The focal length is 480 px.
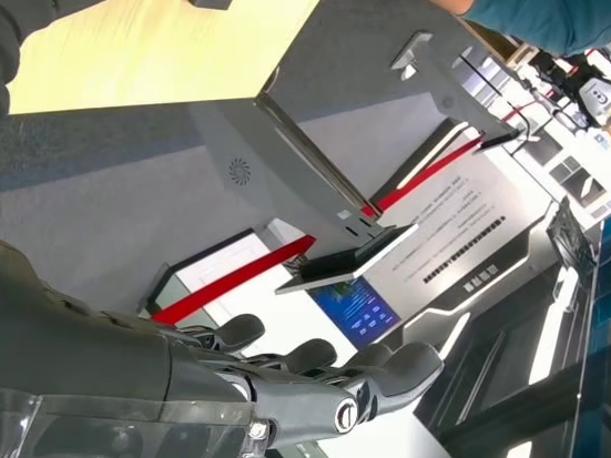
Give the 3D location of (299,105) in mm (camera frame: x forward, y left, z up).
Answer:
(2814, 29, 721)

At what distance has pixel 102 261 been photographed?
2.554 metres

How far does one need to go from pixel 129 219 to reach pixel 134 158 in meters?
0.461

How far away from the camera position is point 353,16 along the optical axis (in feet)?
7.963

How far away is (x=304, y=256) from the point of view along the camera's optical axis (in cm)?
153.3

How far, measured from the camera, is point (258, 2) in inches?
22.08

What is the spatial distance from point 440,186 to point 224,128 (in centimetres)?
422.8

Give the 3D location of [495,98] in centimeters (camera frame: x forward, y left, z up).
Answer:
(459.0, -184.5, 127.2)

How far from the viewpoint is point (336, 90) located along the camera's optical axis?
116.53 inches

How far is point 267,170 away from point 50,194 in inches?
36.50

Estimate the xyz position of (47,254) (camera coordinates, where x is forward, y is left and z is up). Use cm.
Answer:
(215.9, 114.8, -11.4)

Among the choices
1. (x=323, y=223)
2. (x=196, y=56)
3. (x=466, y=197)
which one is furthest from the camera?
(x=466, y=197)

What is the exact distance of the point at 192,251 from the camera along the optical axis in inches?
129.35

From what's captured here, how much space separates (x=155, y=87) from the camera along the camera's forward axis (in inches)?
21.96

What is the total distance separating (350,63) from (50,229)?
184.3cm

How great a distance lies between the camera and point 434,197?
542.9 cm

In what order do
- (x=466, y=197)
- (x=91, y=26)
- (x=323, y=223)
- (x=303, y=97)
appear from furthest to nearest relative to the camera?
(x=466, y=197) → (x=303, y=97) → (x=323, y=223) → (x=91, y=26)

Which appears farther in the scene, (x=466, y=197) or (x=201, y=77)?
(x=466, y=197)

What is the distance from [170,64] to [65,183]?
154.6 centimetres

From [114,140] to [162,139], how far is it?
0.810ft

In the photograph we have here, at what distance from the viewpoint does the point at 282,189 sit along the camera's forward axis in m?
1.512

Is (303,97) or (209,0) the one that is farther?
(303,97)
